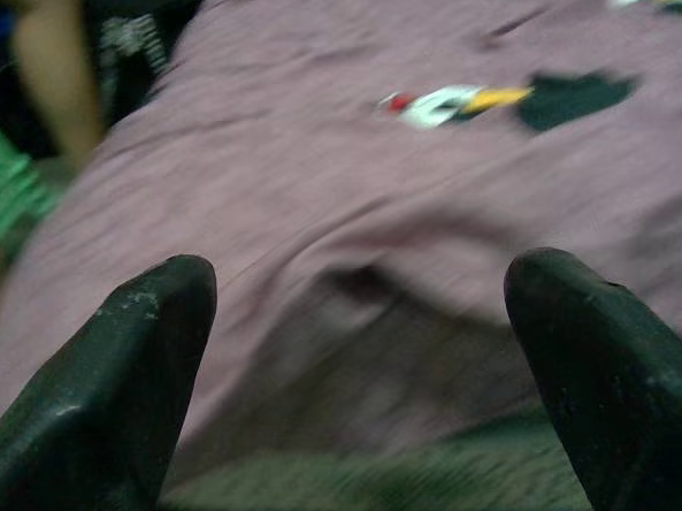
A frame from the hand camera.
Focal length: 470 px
Guess how far the person at pixel (50,67) is from the lens. (in mm)
Answer: 802
is the point at (393,299) closer than 300 mm to the camera
Answer: Yes.
Measure how far the person at pixel (50,67) and the point at (483,105) are from each other. (in mm)
Answer: 822
Okay, the point at (588,470) versus the point at (641,245): which one's closer to the camera?
Answer: point at (588,470)
Would you say the point at (483,105) lies more than 700 mm from where the camera is?
Answer: No.
Say the depth of the point at (374,330). (in mm)
Answer: 179
what is distance between the point at (189,313) and the point at (374,330)
(in mm)
Answer: 103
